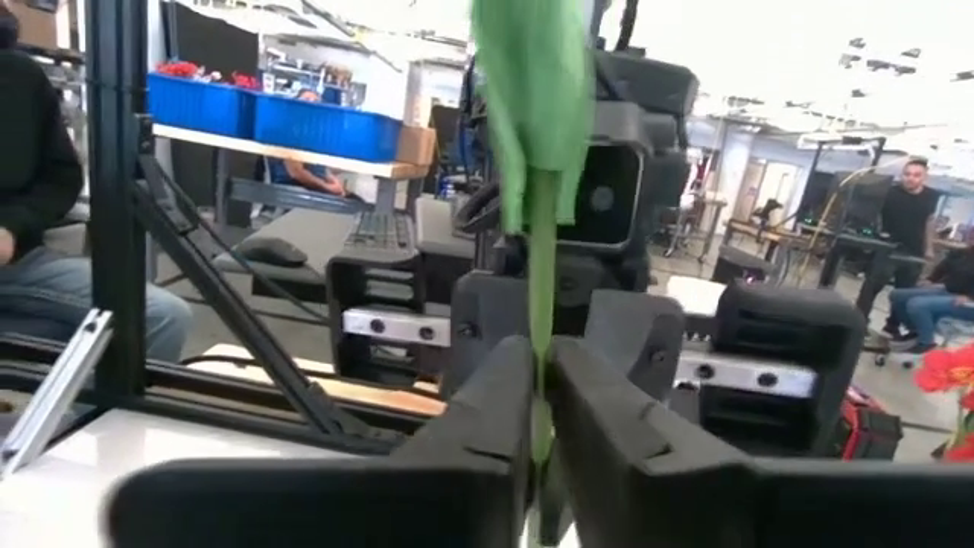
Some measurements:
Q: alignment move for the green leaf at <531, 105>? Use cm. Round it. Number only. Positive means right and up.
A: [0, 5]
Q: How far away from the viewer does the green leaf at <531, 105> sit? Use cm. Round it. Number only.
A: 9
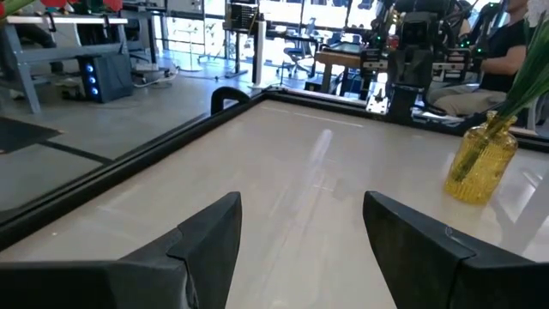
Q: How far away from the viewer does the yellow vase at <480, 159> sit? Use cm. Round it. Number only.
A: 38
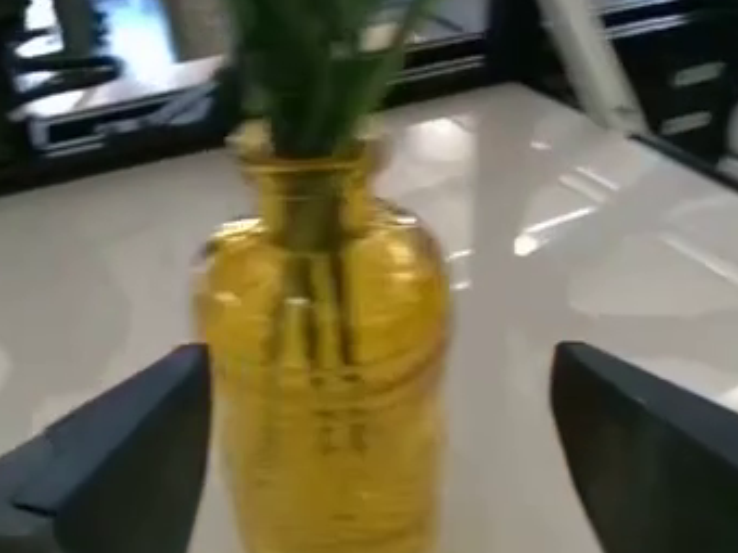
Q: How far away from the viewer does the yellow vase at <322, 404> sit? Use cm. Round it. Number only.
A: 16
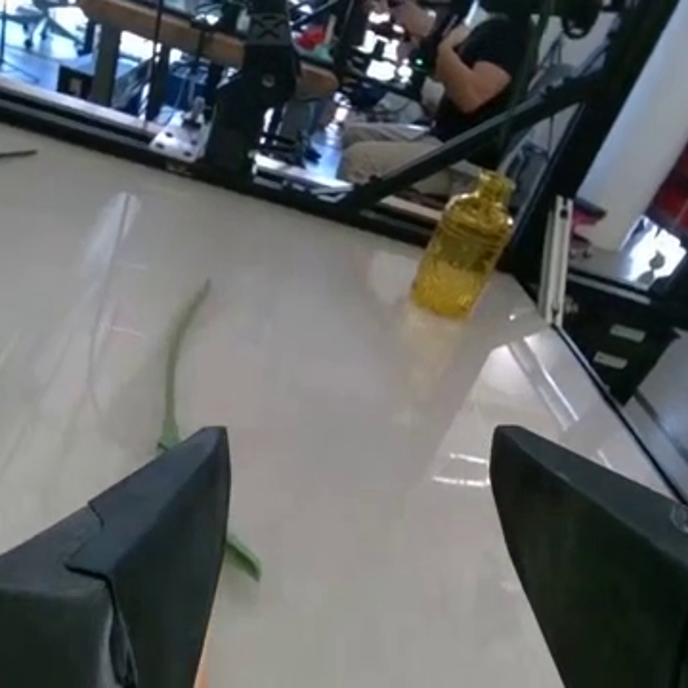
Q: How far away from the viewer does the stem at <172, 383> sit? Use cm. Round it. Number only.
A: 37
